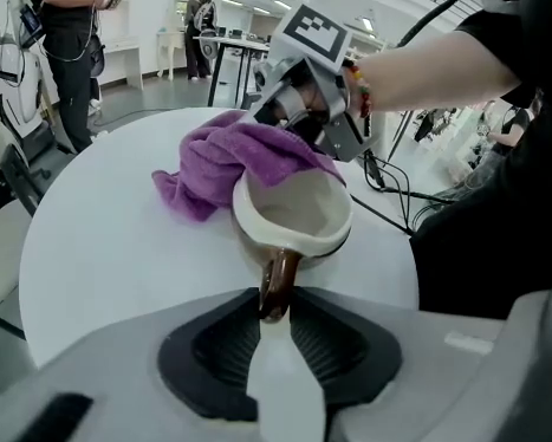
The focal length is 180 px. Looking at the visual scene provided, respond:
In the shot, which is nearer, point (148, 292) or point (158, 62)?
point (148, 292)

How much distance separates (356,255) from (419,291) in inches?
3.93

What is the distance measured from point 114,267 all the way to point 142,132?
0.214 m

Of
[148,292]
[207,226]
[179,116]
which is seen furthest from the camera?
[179,116]

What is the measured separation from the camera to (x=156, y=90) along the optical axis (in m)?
1.808

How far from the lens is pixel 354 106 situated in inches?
6.12

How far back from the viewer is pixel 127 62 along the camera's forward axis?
1518 mm

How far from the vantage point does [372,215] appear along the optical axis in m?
0.237

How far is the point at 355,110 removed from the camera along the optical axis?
6.27 inches

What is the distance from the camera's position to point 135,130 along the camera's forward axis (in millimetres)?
217

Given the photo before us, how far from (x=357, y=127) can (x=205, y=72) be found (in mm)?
3425

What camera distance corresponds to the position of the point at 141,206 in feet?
0.540

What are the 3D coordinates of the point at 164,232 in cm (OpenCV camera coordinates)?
(-10.9, 1.3, 15.9)

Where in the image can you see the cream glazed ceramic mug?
(294,213)

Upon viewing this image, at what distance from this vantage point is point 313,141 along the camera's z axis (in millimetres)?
168

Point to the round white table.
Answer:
[98, 257]

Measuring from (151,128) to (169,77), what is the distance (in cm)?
333.1

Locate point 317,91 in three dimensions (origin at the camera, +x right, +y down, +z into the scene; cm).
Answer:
(3.7, -11.3, 13.2)

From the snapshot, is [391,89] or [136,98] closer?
[391,89]
